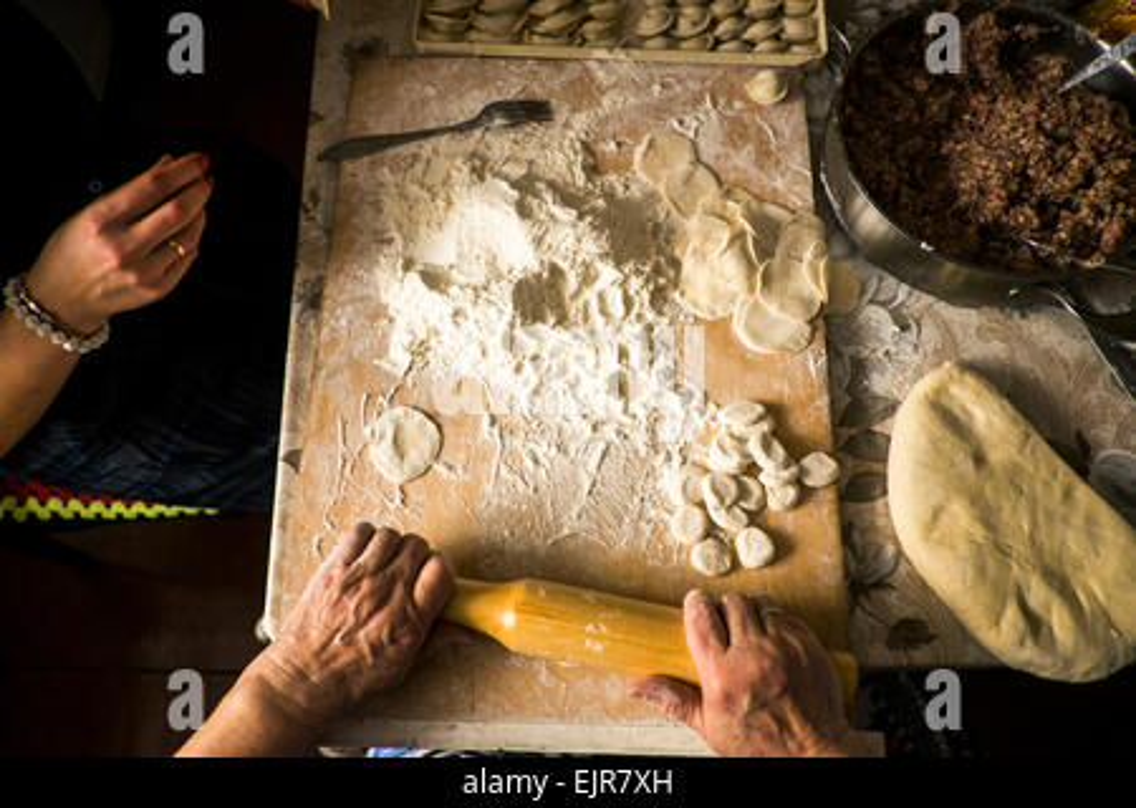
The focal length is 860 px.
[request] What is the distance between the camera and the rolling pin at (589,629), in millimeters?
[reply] 652
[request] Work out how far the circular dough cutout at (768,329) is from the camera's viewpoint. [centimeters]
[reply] 75.5
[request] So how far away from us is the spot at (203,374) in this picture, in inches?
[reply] 31.8
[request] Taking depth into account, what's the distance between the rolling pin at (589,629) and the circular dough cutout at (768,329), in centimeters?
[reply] 30.2
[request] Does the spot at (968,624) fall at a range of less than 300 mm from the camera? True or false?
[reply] False
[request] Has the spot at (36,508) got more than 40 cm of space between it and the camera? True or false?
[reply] True
